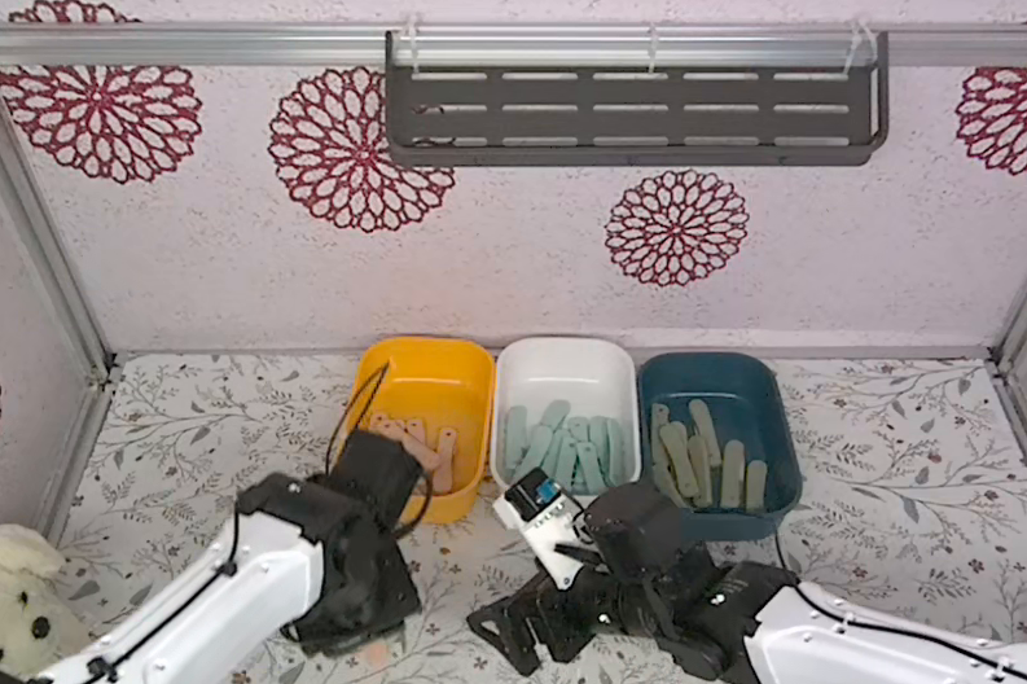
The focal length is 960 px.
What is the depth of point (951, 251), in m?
1.167
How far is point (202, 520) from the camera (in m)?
1.078
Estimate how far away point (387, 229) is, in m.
1.142
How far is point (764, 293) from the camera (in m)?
1.222
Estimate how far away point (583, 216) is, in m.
1.131
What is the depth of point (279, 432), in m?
1.167
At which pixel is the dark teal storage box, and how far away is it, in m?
(746, 394), 1.163 m
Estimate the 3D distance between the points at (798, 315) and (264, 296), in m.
0.684
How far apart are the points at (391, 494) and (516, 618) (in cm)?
14.2
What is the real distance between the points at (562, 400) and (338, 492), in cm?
53.0
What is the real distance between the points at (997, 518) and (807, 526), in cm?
21.5
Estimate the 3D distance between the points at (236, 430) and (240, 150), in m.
0.328
